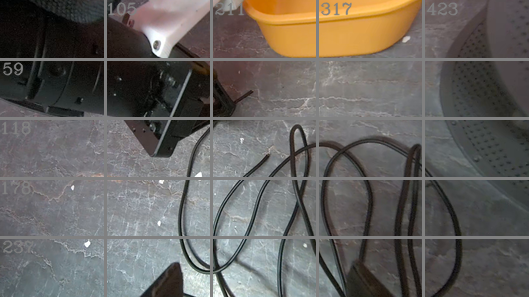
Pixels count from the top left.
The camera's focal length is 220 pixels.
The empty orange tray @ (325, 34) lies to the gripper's right.
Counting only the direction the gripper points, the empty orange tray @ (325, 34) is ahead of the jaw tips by 15 cm.
